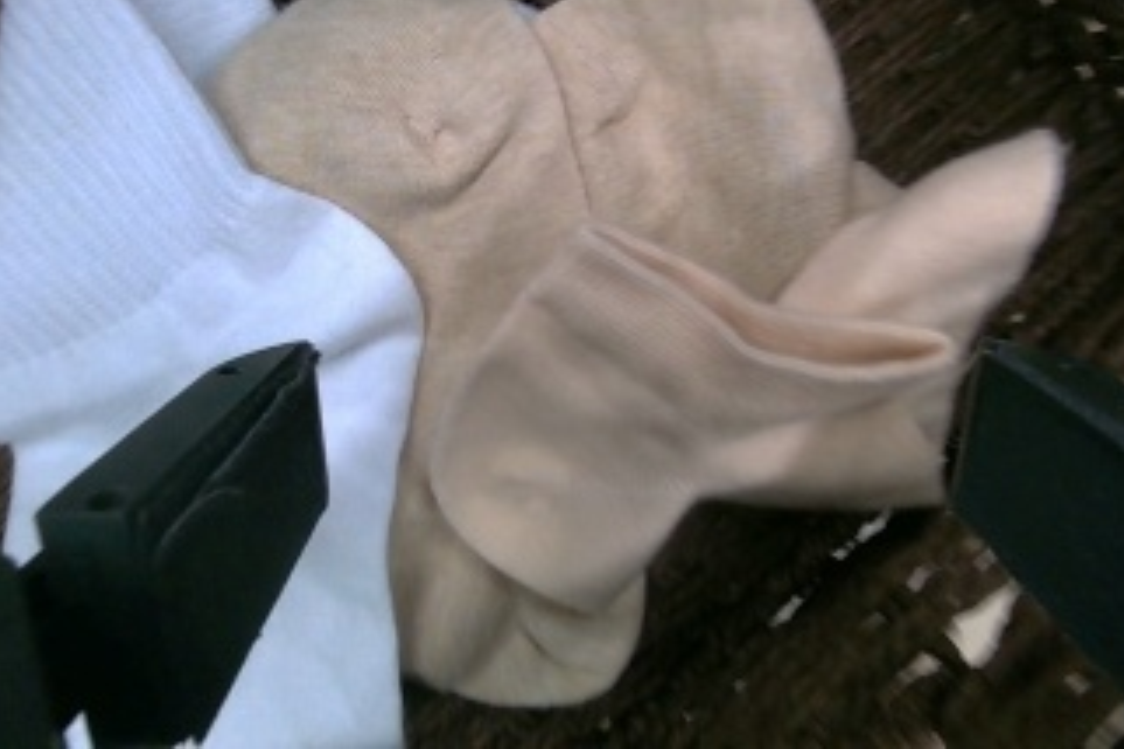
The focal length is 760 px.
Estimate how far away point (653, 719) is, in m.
0.176
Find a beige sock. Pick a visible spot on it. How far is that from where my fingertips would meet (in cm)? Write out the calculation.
Where the fingertips would meet: at (632, 379), depth ≈ 11.4 cm
Beige sock: at (663, 393), depth ≈ 13.3 cm
Ahead = object depth - fingertip depth = 13.3 - 11.4 = 1.9 cm
Right of the fingertips ≈ 0.7 cm
Down from the fingertips ≈ 0.4 cm
Total distance = √(ahead² + right² + down²) = √(1.9² + 0.7² + 0.4²) = 2.1 cm
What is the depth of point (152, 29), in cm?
13.8
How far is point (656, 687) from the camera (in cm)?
17.9
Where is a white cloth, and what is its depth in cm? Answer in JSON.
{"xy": [148, 264], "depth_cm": 14.3}
